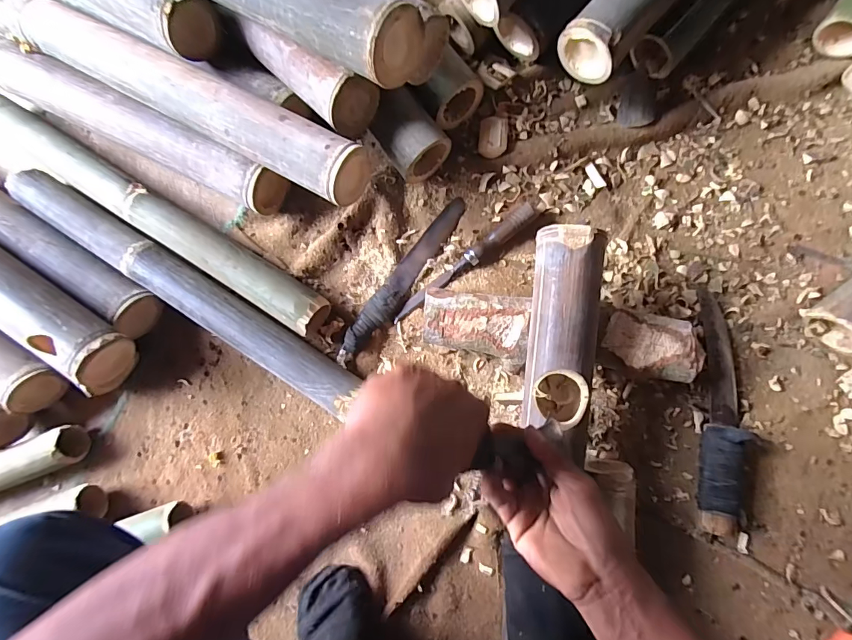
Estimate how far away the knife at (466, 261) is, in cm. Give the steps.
Edges: (396, 317), (541, 202)
Real size across the line of sight ≈ 25.3 cm
Apparent size = √((541 - 396)² + (317 - 202)²) = 185 px
Focal length ≈ 420 px
Depth = focal length × real size / apparent size = 420 × 25.3 / 185 = 57.4 cm
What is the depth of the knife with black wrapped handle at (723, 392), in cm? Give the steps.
Edges: (718, 303), (718, 537)
Real size across the line of sight ≈ 28.7 cm
Apparent size = 537 - 303 = 234 px
Depth = focal length × real size / apparent size = 420 × 28.7 / 234 = 51.5 cm
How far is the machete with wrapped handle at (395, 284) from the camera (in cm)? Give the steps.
Edges: (463, 199), (340, 365)
Real size across the line of sight ≈ 28.6 cm
Apparent size = √((463 - 340)² + (365 - 199)²) = 207 px
Depth = focal length × real size / apparent size = 420 × 28.6 / 207 = 58.0 cm
